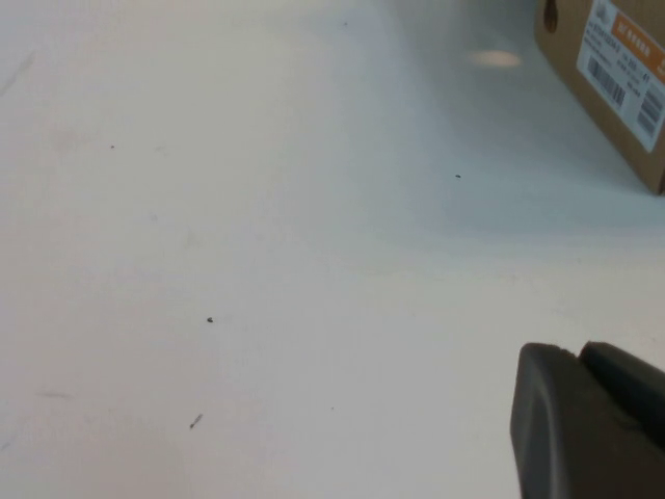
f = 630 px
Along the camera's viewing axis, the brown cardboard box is 0.38 m out.
